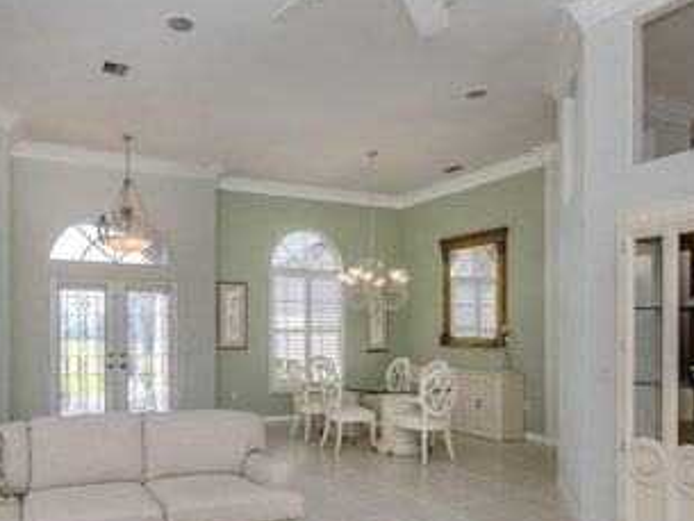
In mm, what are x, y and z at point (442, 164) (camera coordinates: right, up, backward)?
(1048, 1074, -8141)

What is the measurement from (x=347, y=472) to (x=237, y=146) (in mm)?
3732

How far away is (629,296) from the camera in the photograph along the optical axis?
3544 mm

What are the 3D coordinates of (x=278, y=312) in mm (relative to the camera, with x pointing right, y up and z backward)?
(-1023, -782, -8497)

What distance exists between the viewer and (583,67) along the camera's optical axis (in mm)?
4469

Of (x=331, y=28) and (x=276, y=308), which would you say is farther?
(x=276, y=308)

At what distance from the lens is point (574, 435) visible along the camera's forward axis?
4687 mm

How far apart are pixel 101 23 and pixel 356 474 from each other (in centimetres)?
422

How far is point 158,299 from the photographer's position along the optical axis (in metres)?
6.95

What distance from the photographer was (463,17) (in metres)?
4.46

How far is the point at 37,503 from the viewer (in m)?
2.48

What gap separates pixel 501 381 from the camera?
298 inches

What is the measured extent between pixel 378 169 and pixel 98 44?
4.42 metres

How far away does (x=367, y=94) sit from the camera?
18.6 ft

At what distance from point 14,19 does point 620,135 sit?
12.6 feet

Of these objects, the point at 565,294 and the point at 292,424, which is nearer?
the point at 565,294

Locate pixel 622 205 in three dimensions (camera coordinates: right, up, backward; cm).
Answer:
(153, 25, -405)

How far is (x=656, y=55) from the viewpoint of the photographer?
5116 millimetres

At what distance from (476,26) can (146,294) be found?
4.35 metres

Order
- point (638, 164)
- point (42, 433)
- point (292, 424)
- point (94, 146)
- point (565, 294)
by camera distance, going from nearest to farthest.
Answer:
point (42, 433) → point (638, 164) → point (565, 294) → point (94, 146) → point (292, 424)

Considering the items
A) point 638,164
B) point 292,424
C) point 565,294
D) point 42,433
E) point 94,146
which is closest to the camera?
point 42,433

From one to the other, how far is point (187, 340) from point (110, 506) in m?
4.54

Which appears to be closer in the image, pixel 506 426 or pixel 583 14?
pixel 583 14
